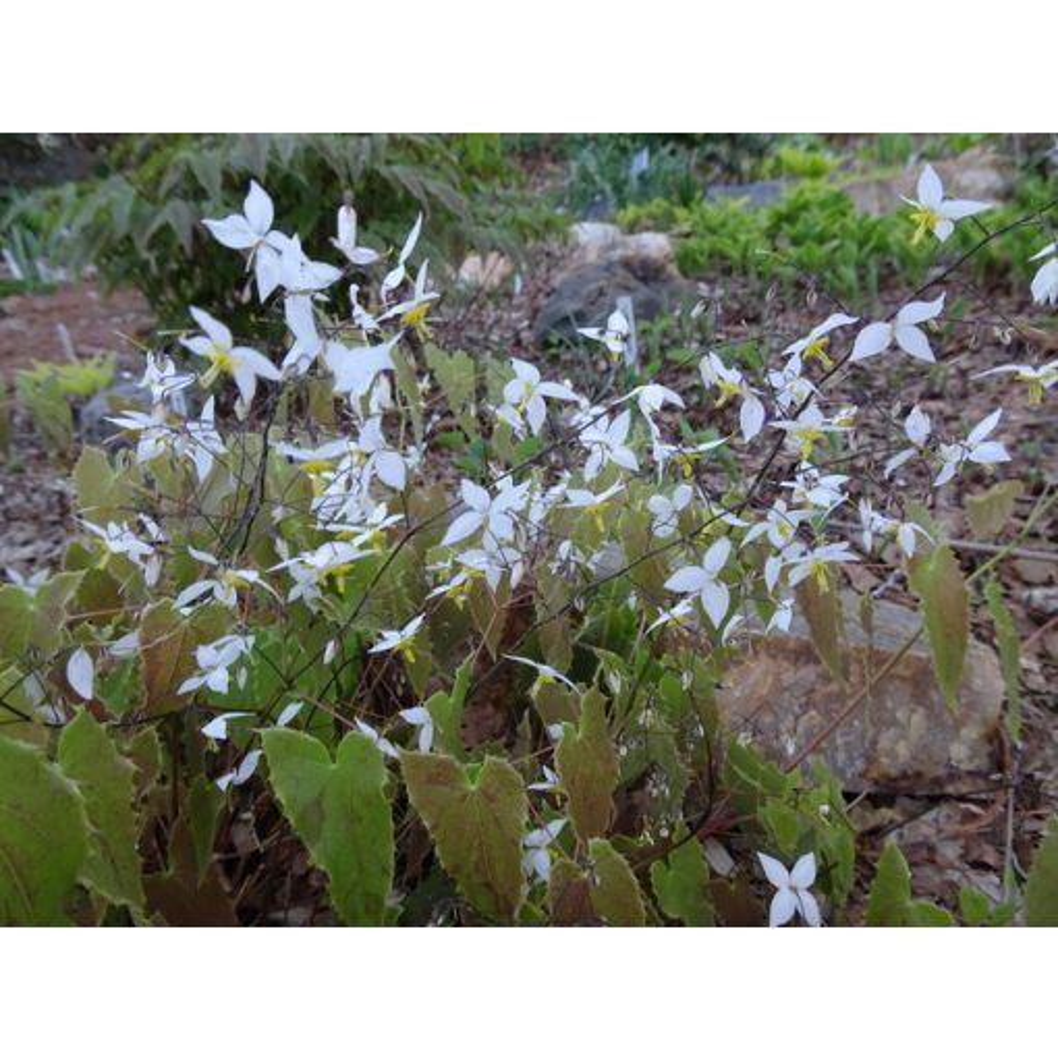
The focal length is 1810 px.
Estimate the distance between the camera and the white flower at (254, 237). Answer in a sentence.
The distance between the camera and the white flower at (254, 237) comes out to 627 mm.

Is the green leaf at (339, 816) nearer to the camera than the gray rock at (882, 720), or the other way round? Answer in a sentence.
The gray rock at (882, 720) and the green leaf at (339, 816) differ in depth, and the closer of them is the green leaf.

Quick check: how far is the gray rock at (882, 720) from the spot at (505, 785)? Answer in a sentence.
The direct distance between the gray rock at (882, 720) and the spot at (505, 785) works out to 338 mm.

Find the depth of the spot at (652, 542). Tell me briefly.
The spot at (652, 542) is at a depth of 813 mm.

